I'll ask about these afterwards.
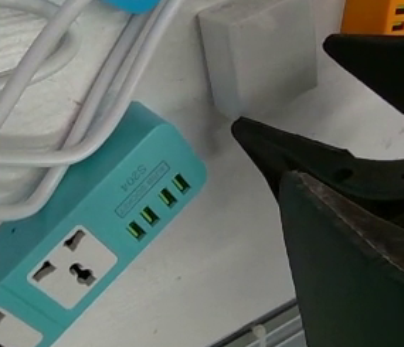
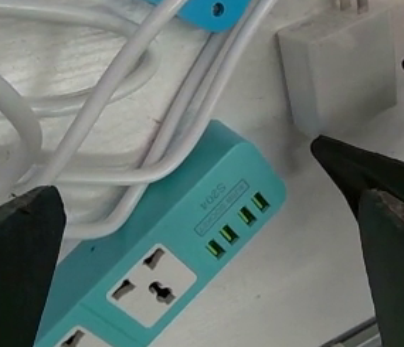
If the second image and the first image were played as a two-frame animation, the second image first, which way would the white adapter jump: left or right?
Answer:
Left
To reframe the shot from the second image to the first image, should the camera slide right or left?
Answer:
Right
